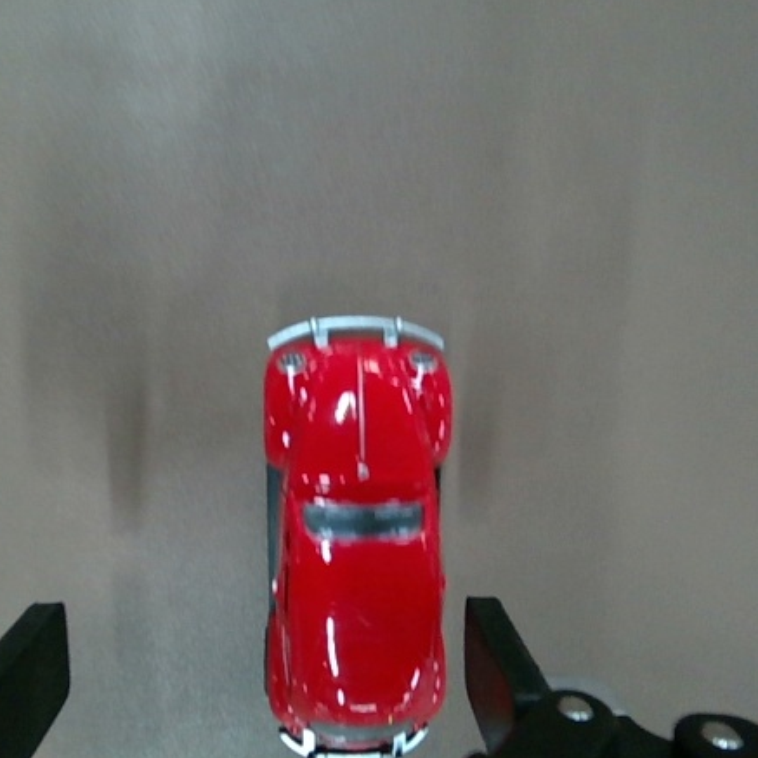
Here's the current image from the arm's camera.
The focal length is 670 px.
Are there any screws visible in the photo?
Yes, on the right gripper part.
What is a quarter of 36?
A quarter of 36 is 9.
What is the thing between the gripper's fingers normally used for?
It is normally used for play or for display in a collection.
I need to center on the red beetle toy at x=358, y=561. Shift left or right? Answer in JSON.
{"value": "right"}
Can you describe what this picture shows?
A shiny red toy car with silver bumpers sits on a plain grayish surface, with black gripper parts at the lower edges.
